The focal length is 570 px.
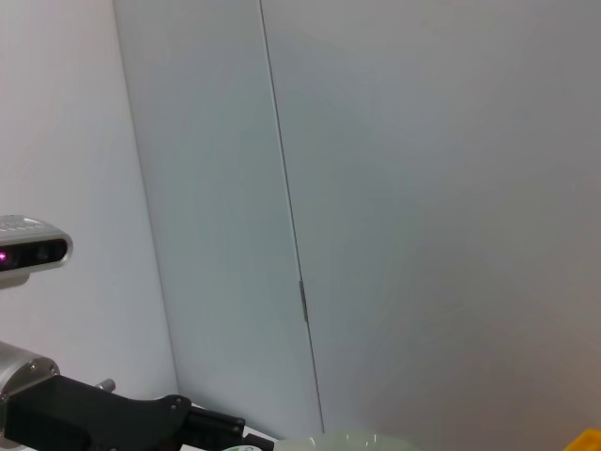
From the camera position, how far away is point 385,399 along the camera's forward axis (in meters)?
0.560

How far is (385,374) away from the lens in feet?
1.815

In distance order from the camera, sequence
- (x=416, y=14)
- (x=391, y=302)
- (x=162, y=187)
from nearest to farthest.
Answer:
(x=416, y=14) < (x=391, y=302) < (x=162, y=187)

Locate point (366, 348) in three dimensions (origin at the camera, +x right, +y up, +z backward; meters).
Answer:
(0.060, -0.121, -0.568)

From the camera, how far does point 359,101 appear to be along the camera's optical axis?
0.512m

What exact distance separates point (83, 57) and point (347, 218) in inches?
21.43

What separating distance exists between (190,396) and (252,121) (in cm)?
50.4

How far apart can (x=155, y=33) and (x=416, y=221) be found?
50.3 cm

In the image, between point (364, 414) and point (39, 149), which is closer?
point (364, 414)

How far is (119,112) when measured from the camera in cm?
89.8

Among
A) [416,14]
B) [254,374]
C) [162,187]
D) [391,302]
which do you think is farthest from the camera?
[162,187]

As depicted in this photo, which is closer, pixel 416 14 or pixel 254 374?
pixel 416 14

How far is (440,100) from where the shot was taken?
17.58 inches

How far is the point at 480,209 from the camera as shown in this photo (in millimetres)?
437

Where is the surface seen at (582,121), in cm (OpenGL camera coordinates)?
(17.7, 6.7, -36.9)

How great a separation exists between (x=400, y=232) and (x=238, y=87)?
0.276 meters

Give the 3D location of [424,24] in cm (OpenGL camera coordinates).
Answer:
(9.2, 15.7, -44.5)

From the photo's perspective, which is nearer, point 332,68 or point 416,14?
point 416,14

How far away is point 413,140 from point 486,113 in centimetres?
7.1

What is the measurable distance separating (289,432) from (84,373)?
0.357 m

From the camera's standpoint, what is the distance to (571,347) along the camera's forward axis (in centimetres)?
40.3

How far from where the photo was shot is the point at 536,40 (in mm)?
382

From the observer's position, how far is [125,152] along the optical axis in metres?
0.905
